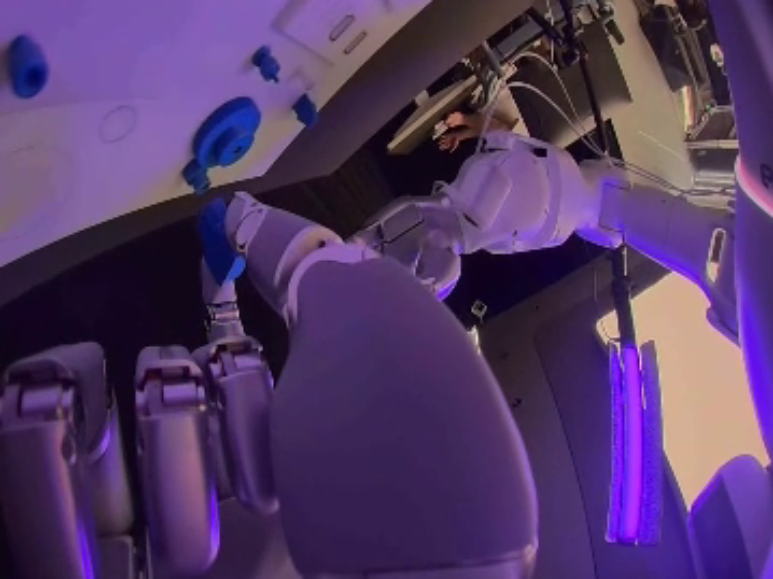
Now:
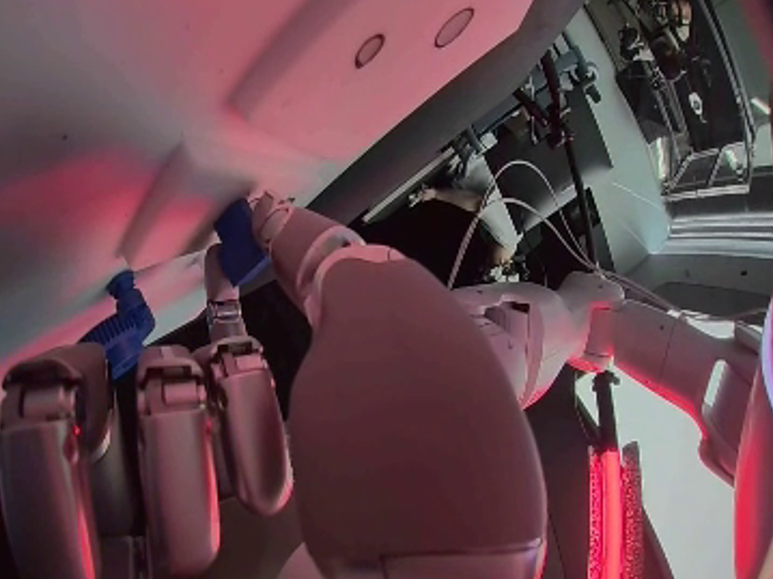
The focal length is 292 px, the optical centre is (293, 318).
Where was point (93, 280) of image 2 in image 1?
[256, 35]
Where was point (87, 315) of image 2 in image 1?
[232, 76]
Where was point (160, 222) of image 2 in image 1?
out of view
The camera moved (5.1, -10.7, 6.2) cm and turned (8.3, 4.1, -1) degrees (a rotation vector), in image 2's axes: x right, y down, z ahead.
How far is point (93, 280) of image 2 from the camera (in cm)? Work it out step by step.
Match in image 1: (256, 35)
Lens distortion: too large to triangulate
Depth by eye ≈ 10.4 cm
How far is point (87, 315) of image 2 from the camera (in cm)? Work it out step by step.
Match in image 1: (232, 76)
Lens distortion: too large to triangulate
Depth by eye ≈ 12.5 cm
